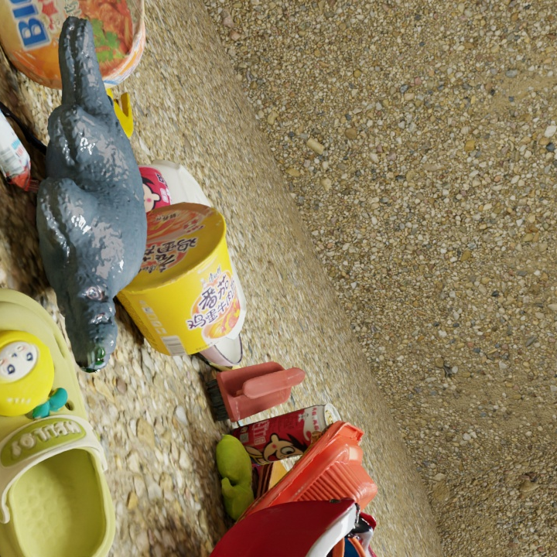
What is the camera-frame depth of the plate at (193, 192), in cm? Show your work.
Edge pixels: (141, 165), (235, 339)
Actual span parallel to the image plane ≈ 25.5 cm
Span in the image = √((235 − 141)² + (339 − 165)²) = 198 px
Focal length ≈ 710 px
Distance = focal length × actual span / span in the image = 710 × 25.5 / 198 = 91.4 cm
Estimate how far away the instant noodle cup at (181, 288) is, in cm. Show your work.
Edge pixels: (180, 202), (179, 355)
Actual span parallel to the image plane ≈ 15.8 cm
Span in the image = √((180 − 179)² + (355 − 202)²) = 153 px
Distance = focal length × actual span / span in the image = 710 × 15.8 / 153 = 73.3 cm
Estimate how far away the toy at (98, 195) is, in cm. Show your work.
Edge pixels: (74, 17), (103, 368)
Actual span parallel to the image plane ≈ 31.0 cm
Span in the image = √((103 − 74)² + (368 − 17)²) = 352 px
Distance = focal length × actual span / span in the image = 710 × 31.0 / 352 = 62.5 cm
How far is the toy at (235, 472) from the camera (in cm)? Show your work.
Edge pixels: (223, 435), (238, 519)
Actual span parallel to the image plane ≈ 10.0 cm
Span in the image = √((238 − 223)² + (519 − 435)²) = 85 px
Distance = focal length × actual span / span in the image = 710 × 10.0 / 85 = 83.5 cm
